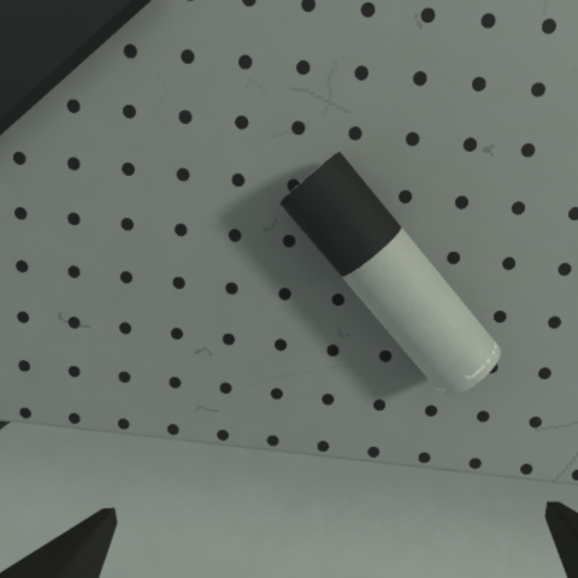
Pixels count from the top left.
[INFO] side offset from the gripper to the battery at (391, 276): Right: 0.6 in.
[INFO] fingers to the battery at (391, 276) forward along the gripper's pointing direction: 1.3 in.
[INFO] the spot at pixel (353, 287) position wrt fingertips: Right: 0.2 in, then up: 1.6 in, then forward: 1.5 in.
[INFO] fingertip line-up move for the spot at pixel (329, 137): Left: 0.0 in, then up: 3.1 in.
